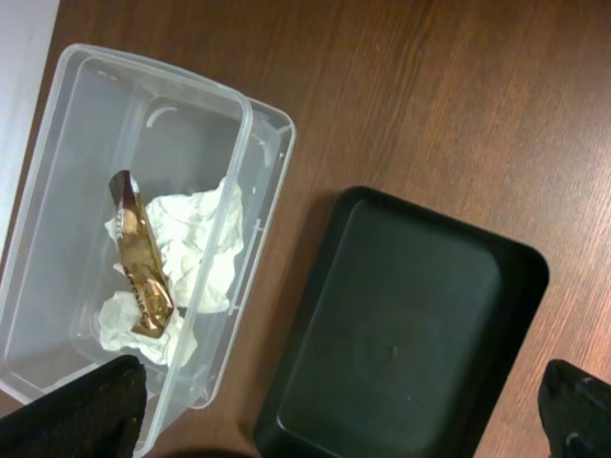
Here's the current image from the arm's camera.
Operator: How far is the black tray near [424, 291] from my fingertips in cm? A rough figure will do.
Robot: The fingertips are 30 centimetres from the black tray near [424, 291].
